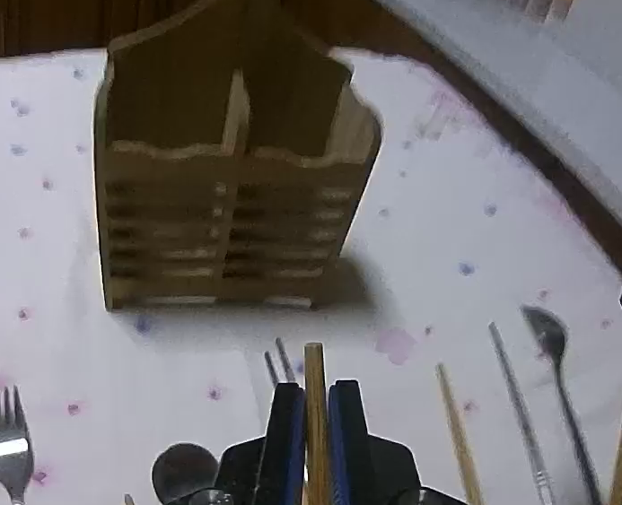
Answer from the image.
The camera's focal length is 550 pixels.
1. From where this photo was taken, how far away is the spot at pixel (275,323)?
35 cm
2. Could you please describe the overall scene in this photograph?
A black gripper holds a slender wooden stick above a table covered with a pale, floral-patterned cloth. Several utensils, including a fork and spoons, lie on the cloth. A wooden holder with two compartments and a slatted front stands behind them.
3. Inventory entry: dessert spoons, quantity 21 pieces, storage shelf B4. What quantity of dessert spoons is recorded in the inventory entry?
The recorded quantity is 21 pieces.
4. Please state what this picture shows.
The picture shows a gripper grasping a thin wooden stick over a cloth-covered table on which utensils and a slatted wooden holder are arranged.
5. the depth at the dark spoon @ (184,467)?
25 cm
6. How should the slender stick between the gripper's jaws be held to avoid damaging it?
Gently, with light, even pressure.
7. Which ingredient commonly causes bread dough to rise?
Yeast.
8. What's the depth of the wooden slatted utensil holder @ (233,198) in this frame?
29 cm
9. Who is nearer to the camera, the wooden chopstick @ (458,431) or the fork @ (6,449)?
The fork
